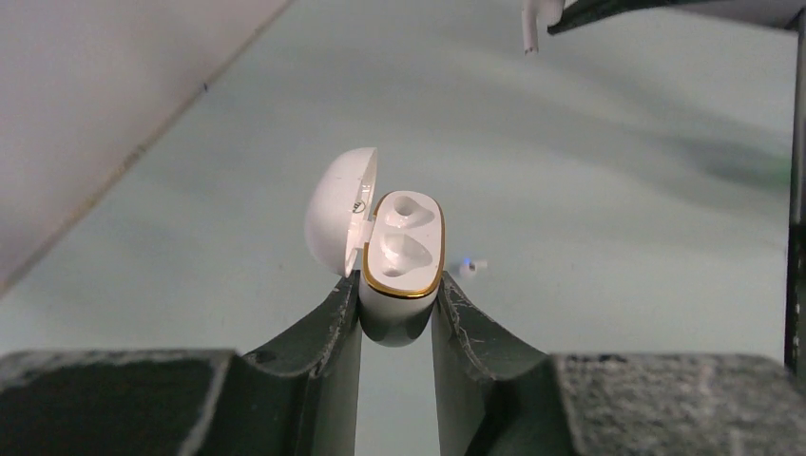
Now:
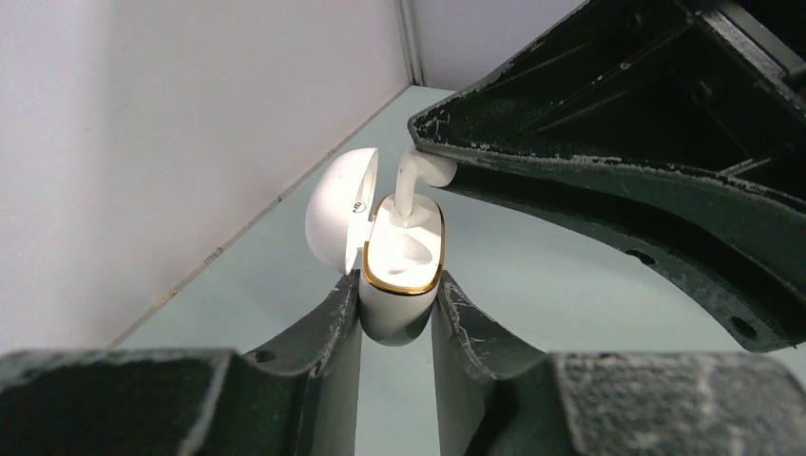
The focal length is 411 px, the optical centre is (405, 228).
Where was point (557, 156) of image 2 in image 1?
moved
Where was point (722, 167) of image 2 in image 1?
out of view
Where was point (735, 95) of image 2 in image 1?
out of view
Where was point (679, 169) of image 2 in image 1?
moved
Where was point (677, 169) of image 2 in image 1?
out of view
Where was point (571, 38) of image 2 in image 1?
moved
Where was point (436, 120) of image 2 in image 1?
moved
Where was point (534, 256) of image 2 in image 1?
[501, 142]
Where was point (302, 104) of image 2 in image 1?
out of view
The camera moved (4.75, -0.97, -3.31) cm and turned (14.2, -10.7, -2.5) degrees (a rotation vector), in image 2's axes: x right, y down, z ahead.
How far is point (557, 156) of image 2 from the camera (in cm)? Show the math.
Match in image 1: it moved, so can't triangulate
Estimated depth ≈ 11.1 cm
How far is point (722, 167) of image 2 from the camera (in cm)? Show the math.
Match in image 1: out of view, so can't triangulate
Estimated depth ≈ 10.0 cm
